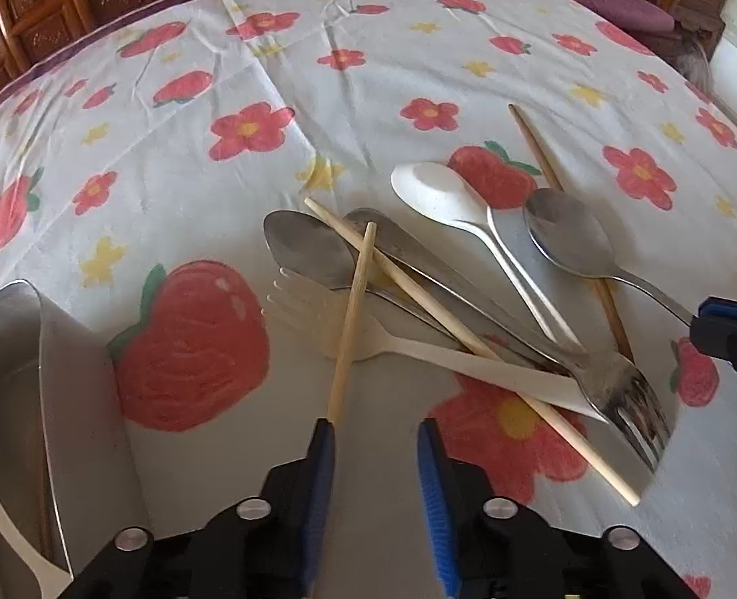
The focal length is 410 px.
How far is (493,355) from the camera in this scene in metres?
0.151

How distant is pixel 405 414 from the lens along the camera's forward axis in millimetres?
145

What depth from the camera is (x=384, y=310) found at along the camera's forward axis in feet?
0.543

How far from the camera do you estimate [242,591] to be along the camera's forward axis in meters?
0.053

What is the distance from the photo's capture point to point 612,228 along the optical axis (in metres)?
0.185

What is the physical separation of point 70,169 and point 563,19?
0.479 m

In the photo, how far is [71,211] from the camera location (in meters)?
0.207

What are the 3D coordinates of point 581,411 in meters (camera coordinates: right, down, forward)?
(0.077, 0.040, 0.131)

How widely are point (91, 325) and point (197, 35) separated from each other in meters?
0.314

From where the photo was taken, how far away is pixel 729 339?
11.1 cm

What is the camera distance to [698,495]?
0.389 ft

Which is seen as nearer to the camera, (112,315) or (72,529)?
(72,529)

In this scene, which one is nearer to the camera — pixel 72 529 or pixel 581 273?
pixel 72 529

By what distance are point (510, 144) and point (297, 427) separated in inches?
7.38

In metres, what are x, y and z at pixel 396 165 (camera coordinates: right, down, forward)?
(0.014, -0.070, 0.206)

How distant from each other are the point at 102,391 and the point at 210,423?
4.8 centimetres

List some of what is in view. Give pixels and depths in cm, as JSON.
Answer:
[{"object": "pale chopstick", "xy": [347, 329], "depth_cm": 15.9}]

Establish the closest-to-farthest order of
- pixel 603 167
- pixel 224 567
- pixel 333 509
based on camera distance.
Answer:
pixel 224 567
pixel 333 509
pixel 603 167
